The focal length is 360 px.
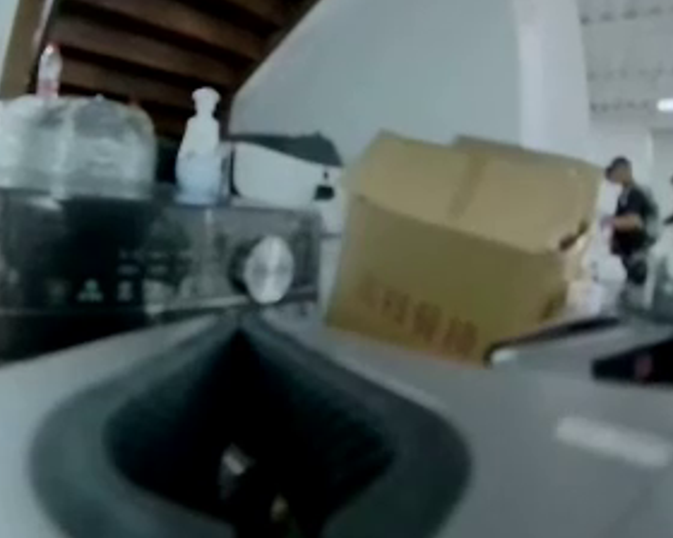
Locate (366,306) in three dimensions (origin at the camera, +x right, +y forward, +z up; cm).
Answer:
(7.8, 99.9, -9.7)

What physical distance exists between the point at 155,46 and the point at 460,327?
183.7 centimetres

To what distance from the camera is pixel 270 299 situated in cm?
37.1

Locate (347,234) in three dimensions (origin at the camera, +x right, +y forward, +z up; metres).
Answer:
(0.030, 0.998, 0.091)

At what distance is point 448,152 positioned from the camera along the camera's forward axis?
3.067 feet

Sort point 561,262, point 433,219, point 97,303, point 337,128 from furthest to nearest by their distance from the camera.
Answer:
point 337,128, point 433,219, point 561,262, point 97,303

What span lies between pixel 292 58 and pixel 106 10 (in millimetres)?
1077

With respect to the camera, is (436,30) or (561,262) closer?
(561,262)

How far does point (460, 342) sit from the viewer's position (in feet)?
2.811

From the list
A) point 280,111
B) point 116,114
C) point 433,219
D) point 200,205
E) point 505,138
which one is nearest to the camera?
point 200,205

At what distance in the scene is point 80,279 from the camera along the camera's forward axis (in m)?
0.238

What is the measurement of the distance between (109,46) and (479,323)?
6.089ft

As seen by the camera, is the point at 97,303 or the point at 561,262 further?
the point at 561,262

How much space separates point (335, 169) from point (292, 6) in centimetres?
100.9

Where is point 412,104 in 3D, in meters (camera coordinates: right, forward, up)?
(0.366, 1.529, 0.704)

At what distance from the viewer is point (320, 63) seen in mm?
1735

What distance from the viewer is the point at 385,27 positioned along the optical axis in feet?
4.912

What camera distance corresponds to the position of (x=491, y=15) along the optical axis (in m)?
1.253

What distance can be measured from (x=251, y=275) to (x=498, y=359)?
22.0 cm

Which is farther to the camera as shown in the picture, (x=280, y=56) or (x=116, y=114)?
(x=280, y=56)

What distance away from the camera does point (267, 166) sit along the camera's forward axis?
129.7 cm

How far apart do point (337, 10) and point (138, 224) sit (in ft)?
6.189

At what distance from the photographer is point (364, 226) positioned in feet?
3.129
